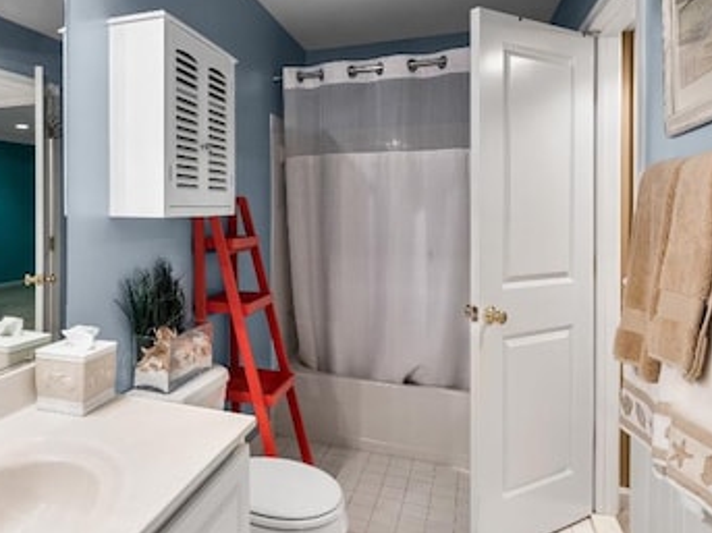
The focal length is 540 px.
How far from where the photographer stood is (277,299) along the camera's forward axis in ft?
9.82

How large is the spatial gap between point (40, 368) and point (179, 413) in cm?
36

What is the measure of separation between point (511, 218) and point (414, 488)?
51.5 inches

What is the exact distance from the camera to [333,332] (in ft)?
9.67

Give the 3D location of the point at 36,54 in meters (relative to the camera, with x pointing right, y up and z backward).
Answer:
(-0.80, 0.53, -1.20)

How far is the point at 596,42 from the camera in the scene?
2312 millimetres

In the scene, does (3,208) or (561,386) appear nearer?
(3,208)

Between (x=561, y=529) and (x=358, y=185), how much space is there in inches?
66.0

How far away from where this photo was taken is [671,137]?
4.85ft

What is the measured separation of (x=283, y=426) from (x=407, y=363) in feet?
2.48

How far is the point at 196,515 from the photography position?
39.6 inches

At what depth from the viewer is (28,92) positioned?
1.19 meters

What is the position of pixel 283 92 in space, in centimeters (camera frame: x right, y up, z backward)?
(-40, 94, -287)

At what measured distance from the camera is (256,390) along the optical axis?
2.12 m

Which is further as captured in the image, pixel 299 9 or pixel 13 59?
pixel 299 9

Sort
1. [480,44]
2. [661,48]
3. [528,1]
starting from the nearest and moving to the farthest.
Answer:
1. [661,48]
2. [480,44]
3. [528,1]

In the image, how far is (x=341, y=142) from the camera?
2827 millimetres

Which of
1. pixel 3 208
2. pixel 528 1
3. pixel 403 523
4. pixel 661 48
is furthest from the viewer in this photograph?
pixel 528 1

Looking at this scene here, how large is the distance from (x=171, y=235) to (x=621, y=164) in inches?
69.5

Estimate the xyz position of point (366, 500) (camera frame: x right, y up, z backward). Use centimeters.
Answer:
(1, -100, -247)

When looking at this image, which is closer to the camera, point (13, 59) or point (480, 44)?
point (13, 59)

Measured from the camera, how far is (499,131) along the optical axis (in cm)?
203

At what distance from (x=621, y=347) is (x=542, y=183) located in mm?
938
